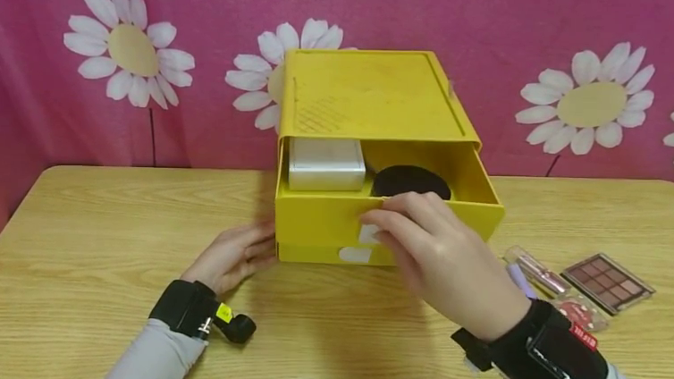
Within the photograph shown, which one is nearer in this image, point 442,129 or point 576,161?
point 442,129

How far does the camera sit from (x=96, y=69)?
564mm

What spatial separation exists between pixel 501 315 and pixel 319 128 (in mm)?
233

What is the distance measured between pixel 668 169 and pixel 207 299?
71.3 cm

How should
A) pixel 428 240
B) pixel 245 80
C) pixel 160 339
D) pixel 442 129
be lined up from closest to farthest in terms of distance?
pixel 428 240, pixel 160 339, pixel 442 129, pixel 245 80

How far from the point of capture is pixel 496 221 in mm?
386

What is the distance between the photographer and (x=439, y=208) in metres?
0.34

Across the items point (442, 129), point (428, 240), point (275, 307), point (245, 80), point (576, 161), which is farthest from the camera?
point (576, 161)

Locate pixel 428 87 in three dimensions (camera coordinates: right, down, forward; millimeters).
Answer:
(98, -124, 511)

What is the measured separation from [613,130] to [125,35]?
0.69 m

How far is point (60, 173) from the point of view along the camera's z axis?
0.65m

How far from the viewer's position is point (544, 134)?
0.71 metres

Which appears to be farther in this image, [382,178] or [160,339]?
[382,178]

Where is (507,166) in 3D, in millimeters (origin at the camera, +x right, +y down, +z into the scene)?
(261, -40, 753)

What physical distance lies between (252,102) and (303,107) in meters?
0.17

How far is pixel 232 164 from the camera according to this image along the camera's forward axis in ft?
2.34

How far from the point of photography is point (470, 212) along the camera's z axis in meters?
0.38

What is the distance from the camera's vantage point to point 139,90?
610 mm

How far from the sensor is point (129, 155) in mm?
680

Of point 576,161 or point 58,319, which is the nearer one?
point 58,319

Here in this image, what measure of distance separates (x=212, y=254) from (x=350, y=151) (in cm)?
19.1

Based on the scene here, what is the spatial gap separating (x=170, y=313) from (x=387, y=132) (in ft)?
0.96

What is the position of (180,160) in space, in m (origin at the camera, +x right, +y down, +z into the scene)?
(-0.249, -0.052, 0.687)
